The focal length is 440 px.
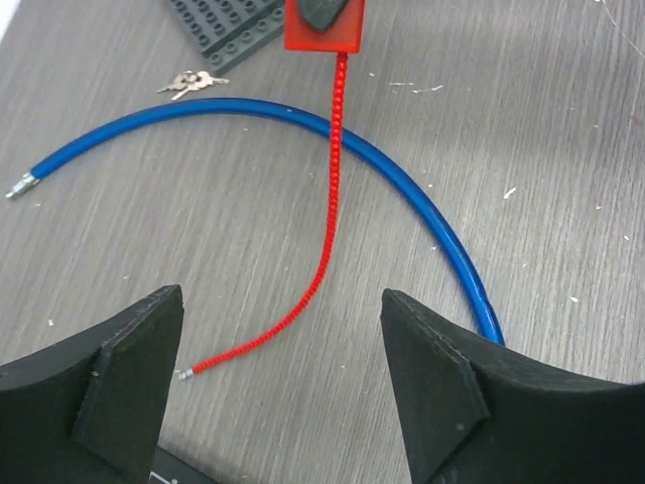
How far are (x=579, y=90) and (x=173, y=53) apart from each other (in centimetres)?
32.9

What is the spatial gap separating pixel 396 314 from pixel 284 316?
183mm

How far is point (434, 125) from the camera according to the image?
12.66 inches

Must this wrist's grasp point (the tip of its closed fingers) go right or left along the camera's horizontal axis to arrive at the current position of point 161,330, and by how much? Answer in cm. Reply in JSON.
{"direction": "left", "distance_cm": 3.1}

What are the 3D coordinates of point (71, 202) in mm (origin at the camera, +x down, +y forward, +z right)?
(-35, 368, -223)

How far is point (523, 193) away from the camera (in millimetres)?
297

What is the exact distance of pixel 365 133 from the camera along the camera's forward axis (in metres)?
0.331

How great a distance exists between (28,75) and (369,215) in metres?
0.383

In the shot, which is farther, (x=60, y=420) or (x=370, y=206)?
(x=370, y=206)

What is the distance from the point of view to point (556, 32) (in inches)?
12.69

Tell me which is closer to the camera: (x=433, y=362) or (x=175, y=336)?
(x=433, y=362)

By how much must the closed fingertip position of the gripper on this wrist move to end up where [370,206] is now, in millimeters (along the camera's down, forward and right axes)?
(-44, 166, 48)

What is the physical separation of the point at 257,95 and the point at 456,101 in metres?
0.156

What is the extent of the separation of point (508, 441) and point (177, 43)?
16.54 inches

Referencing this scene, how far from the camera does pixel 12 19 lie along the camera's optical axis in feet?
1.475

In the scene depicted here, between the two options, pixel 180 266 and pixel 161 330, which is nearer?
pixel 161 330

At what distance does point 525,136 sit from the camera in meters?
0.306

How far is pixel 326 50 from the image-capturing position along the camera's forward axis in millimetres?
186

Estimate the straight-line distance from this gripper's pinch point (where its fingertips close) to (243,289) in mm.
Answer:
174

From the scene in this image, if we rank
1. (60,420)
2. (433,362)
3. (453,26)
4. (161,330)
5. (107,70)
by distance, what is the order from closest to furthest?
(60,420) < (433,362) < (161,330) < (453,26) < (107,70)

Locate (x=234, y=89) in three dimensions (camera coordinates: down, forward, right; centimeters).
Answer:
(-13.0, 36.5, -7.6)

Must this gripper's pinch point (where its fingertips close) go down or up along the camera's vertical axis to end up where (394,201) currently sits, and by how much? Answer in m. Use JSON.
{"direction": "up", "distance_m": 0.048}

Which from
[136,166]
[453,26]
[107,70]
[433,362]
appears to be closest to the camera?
[433,362]

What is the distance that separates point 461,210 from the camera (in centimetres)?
30.1

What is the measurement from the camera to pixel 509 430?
0.222 feet

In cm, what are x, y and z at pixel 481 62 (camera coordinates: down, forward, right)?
(-13.2, 32.8, 11.5)

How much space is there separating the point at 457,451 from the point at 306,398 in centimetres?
21.3
